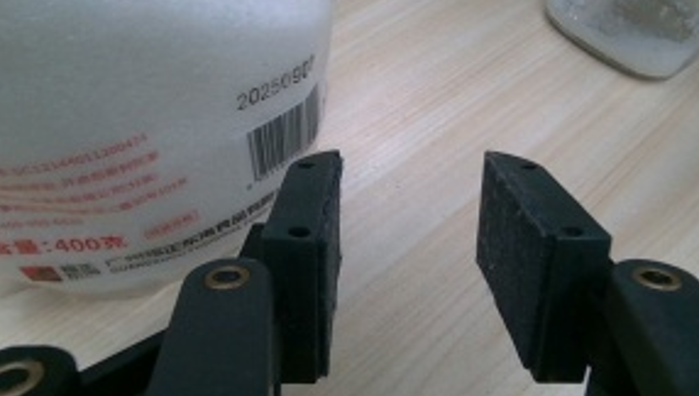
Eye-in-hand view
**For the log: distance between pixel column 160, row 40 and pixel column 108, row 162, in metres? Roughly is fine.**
0.03 m.

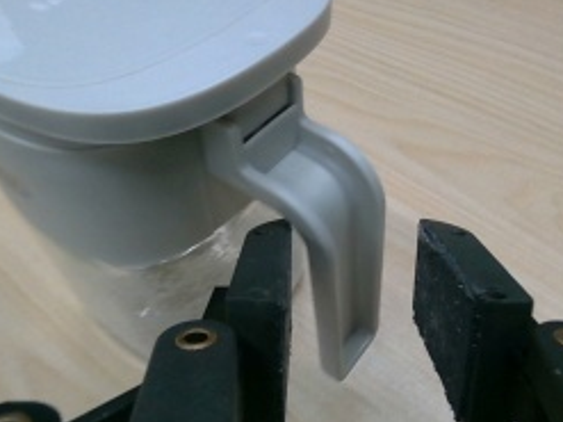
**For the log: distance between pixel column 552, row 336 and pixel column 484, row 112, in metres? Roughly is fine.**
0.21 m.

